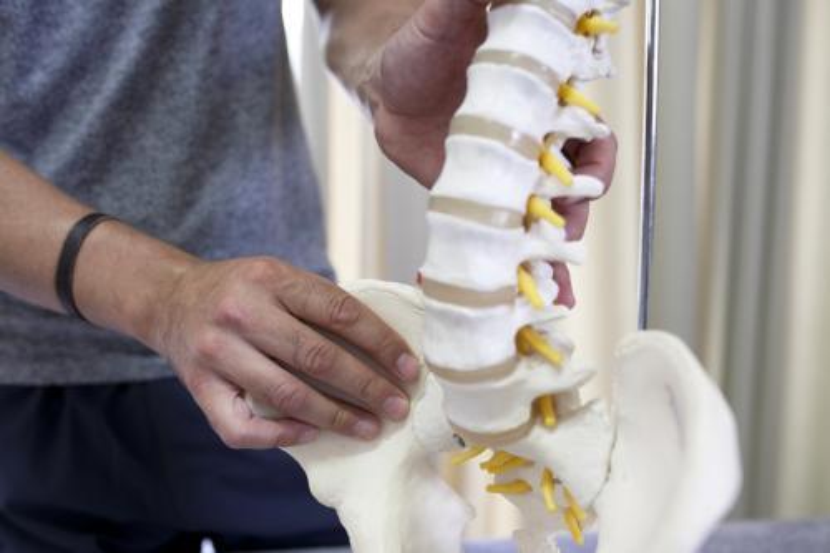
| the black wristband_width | 0.4 inches |
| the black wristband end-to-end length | 2.4 inches |
